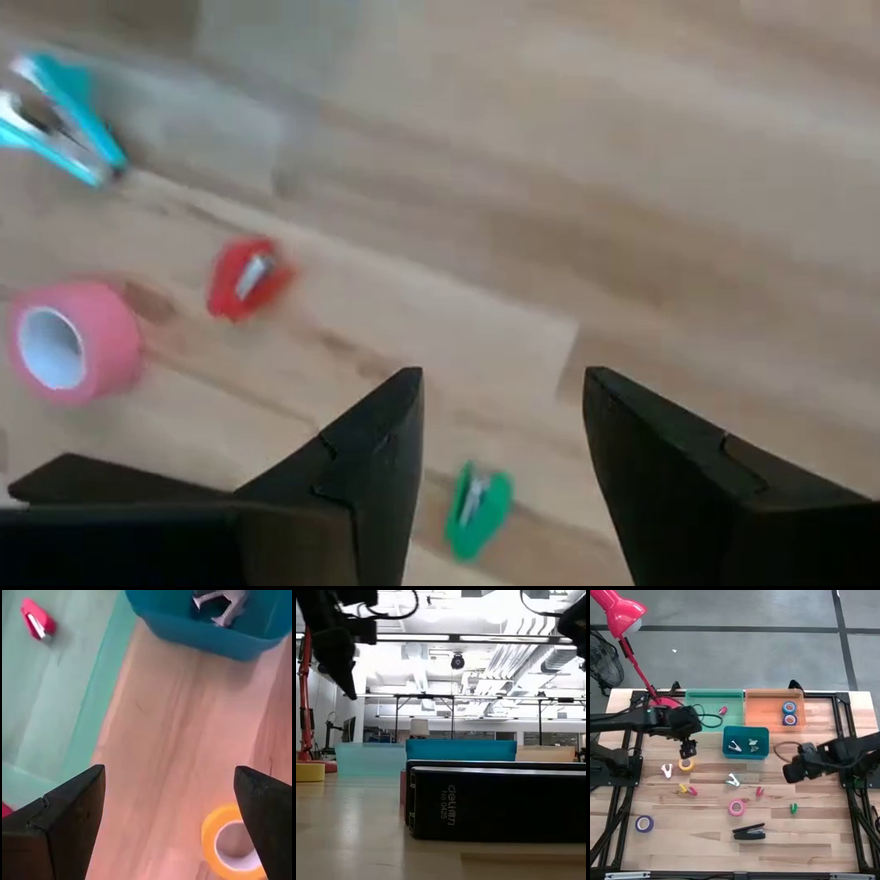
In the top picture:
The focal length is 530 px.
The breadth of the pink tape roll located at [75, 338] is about 67 millimeters.
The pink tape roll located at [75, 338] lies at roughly 269 millimeters from the camera.
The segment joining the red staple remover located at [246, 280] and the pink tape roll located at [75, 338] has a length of 111 millimeters.
